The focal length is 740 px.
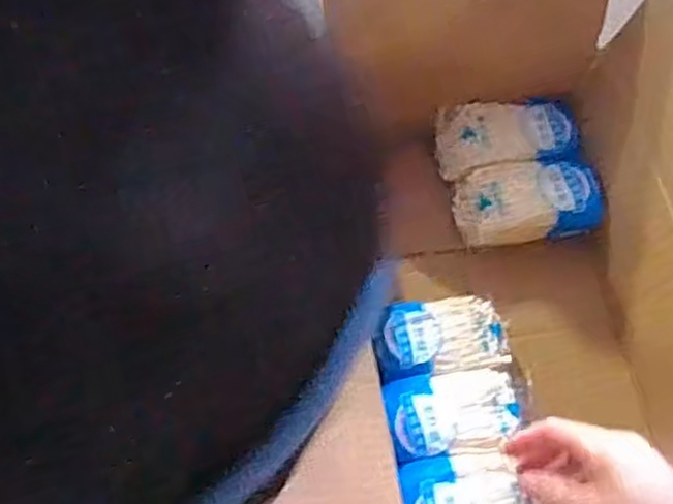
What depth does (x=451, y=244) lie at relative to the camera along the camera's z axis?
3.086ft

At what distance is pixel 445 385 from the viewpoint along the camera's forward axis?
0.738 m

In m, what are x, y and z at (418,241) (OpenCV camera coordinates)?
(0.103, -0.014, 0.934)

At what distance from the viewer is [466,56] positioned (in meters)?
0.881

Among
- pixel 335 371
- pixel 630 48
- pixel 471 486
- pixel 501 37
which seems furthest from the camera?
pixel 501 37

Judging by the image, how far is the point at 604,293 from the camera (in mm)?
864

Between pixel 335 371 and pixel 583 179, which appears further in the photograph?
pixel 583 179

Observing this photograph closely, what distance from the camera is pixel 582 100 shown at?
2.779ft

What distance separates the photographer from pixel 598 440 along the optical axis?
45.4 cm

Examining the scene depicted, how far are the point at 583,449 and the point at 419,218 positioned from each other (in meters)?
0.516

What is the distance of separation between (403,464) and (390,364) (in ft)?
0.318

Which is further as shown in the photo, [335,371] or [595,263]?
[595,263]

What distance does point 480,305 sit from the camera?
78.5 cm

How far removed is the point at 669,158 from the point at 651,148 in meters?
0.025

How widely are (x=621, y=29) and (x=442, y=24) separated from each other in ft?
0.661

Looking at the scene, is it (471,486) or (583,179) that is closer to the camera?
(471,486)

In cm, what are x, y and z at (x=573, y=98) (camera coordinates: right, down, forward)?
(27.5, -17.8, 85.7)

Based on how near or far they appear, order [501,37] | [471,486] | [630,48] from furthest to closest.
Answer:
[501,37], [630,48], [471,486]

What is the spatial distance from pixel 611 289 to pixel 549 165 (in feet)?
0.535

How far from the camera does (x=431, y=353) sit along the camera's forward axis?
0.750 m

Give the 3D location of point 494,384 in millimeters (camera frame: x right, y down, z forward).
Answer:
(160, 134, 747)

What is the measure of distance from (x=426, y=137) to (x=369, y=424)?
420 mm

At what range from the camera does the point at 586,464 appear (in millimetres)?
445
